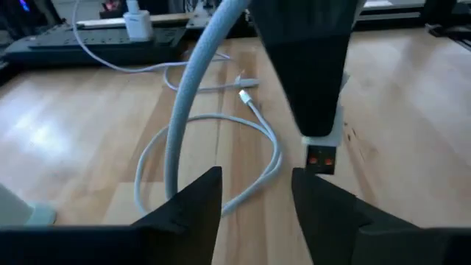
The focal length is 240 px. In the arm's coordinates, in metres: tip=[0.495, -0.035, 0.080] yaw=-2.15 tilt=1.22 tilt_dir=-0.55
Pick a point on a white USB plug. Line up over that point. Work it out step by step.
White USB plug: at (321, 156)
Spot straight below the gripper: (262, 255)
Error right in the picture: about 0.025 m
Error up in the picture: about -0.004 m
Picture right, in the arm's axes = (cos(yaw), sin(yaw)) = (cos(-2.15), sin(-2.15)) = (-0.547, -0.837)
Picture up, in the arm's axes = (-sin(yaw), cos(yaw)) = (0.837, -0.547)
Move = error right * picture right + error up * picture up = 0.025 * (-0.547, -0.837) + (-0.004) * (0.837, -0.547) = (-0.017, -0.019) m
Target = tip + move = (0.495, -0.035) + (-0.017, -0.019) = (0.478, -0.054) m
Distance to move = sqrt((-0.017)^2 + (-0.019)^2) = 0.025 m
Lined up already (within 0.02 m)? 0.025 >= 0.02, so no
